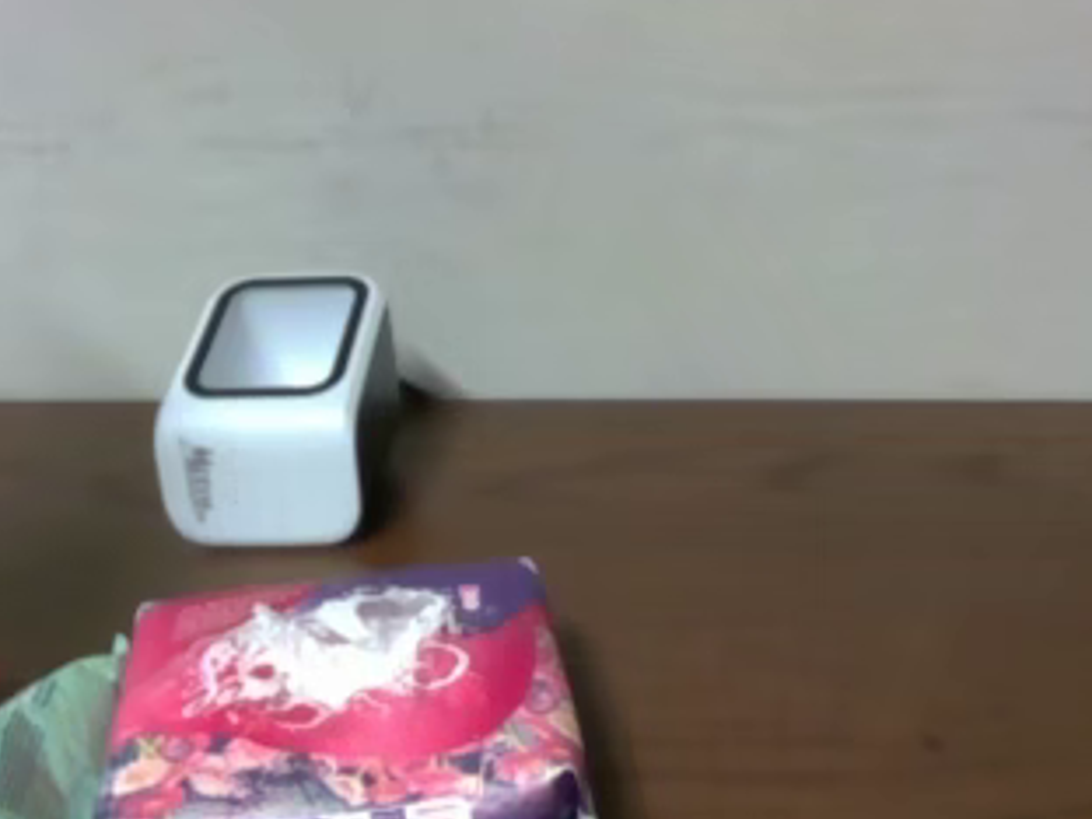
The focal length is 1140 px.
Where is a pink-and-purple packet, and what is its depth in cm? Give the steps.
Location: (344, 817)
Edge pixels: (100, 802), (578, 733)
Apparent span = sqrt((578 - 100)**2 + (802 - 733)**2) = 483 px
Physical span ~ 12.1 cm
Distance = focal length * physical span / apparent span = 1140 * 12.1 / 483 = 28.6 cm
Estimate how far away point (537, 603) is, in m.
0.349
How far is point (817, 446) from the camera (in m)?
0.556
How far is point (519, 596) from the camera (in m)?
0.350
